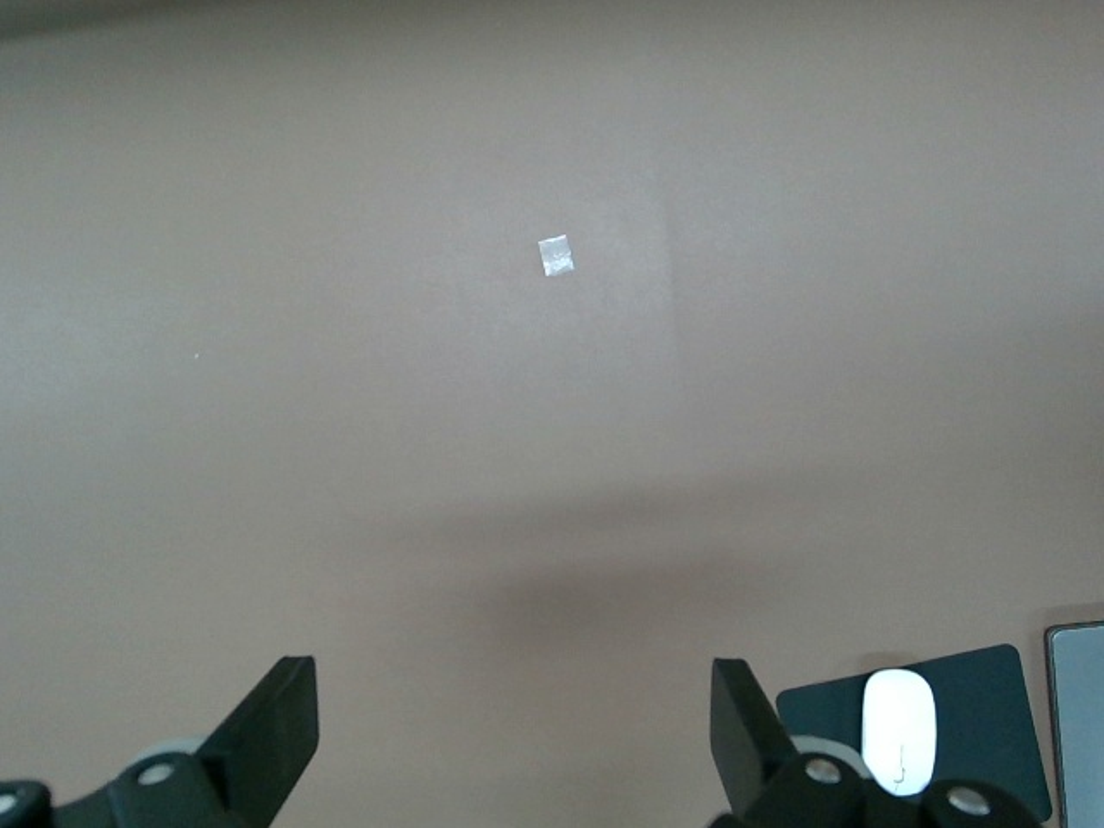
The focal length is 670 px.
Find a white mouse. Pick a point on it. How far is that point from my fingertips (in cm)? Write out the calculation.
Where the fingertips would meet: at (515, 674), depth ≈ 16.4 cm
White mouse: at (897, 751), depth ≈ 55.3 cm
Ahead = object depth - fingertip depth = 55.3 - 16.4 = 38.9 cm
Right of the fingertips ≈ 29.4 cm
Down from the fingertips ≈ 21.3 cm
Distance = √(ahead² + right² + down²) = √(38.9² + 29.4² + 21.3²) = 53.2 cm
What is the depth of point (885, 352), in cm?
54.3
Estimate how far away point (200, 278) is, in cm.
57.4
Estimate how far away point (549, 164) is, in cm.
54.5
